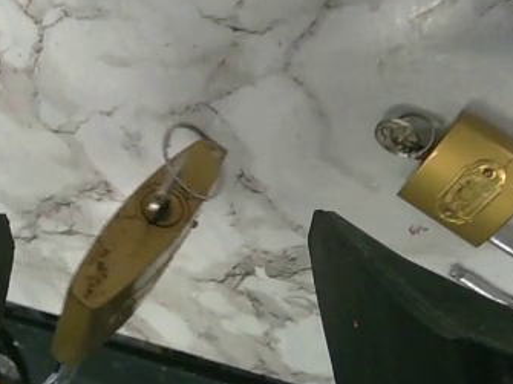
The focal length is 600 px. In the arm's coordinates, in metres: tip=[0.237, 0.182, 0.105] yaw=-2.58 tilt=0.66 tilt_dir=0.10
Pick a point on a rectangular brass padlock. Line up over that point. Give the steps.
Rectangular brass padlock: pixel (478, 178)
Where the gripper would land: (315, 78)
Error right in the picture ≈ 0.060 m
Error up in the picture ≈ -0.013 m
Picture right, in the arm's axes = (cos(yaw), sin(yaw)) = (cos(-2.58), sin(-2.58)) = (-0.846, -0.533)
Picture up, in the arm's axes = (-sin(yaw), cos(yaw)) = (0.533, -0.846)
Move = error right * picture right + error up * picture up = 0.060 * (-0.846, -0.533) + (-0.013) * (0.533, -0.846) = (-0.058, -0.021) m
New position = tip + move = (0.237, 0.182) + (-0.058, -0.021) = (0.179, 0.161) m
Length of the move = sqrt((-0.058)^2 + (-0.021)^2) = 0.062 m
Lined up before moving (within 0.02 m)? 0.062 >= 0.02, so no
